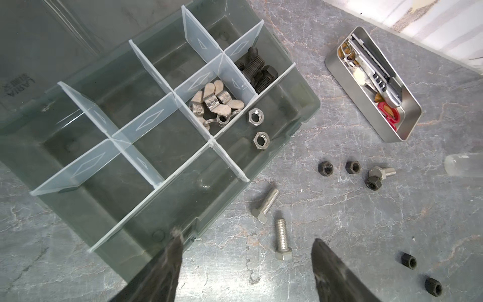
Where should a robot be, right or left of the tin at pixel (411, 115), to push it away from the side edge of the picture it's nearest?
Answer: right
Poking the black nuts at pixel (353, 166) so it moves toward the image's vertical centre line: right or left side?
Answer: right
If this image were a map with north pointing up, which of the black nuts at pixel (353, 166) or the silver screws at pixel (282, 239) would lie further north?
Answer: the black nuts
